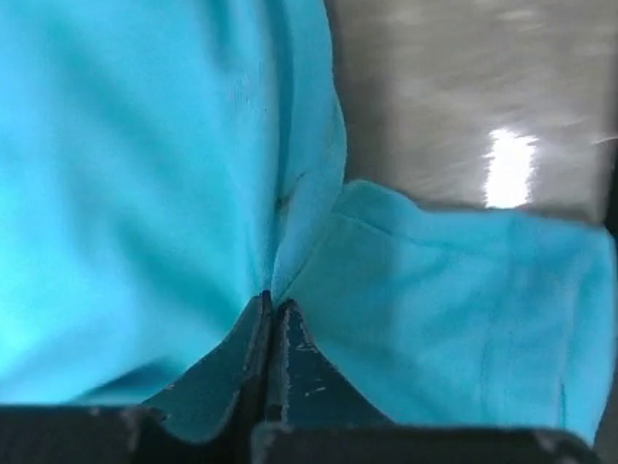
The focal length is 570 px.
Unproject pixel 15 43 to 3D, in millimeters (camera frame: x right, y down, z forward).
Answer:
(-76, -49, 146)

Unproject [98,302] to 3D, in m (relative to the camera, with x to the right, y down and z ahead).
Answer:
(-0.059, 0.020, 0.159)

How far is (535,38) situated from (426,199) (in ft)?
0.148

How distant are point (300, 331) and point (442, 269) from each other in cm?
5.1

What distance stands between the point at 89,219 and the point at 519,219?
0.375 feet

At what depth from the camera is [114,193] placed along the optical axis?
0.506 ft

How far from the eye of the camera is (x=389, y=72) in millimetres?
140

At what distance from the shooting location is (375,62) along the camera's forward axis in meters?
0.140

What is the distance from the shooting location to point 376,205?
5.90 inches

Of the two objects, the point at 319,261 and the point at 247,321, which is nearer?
the point at 247,321

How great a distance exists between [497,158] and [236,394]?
3.62 inches

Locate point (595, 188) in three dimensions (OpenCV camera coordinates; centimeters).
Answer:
(7.1, -1.1, 14.1)

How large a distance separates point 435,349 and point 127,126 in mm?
102

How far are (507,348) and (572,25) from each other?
0.081 m

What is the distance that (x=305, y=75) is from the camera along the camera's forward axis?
0.139m

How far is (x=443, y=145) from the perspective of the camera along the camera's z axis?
0.143 m

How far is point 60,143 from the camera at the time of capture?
0.496 ft

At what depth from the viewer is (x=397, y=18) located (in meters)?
0.137

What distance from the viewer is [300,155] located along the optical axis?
144 millimetres
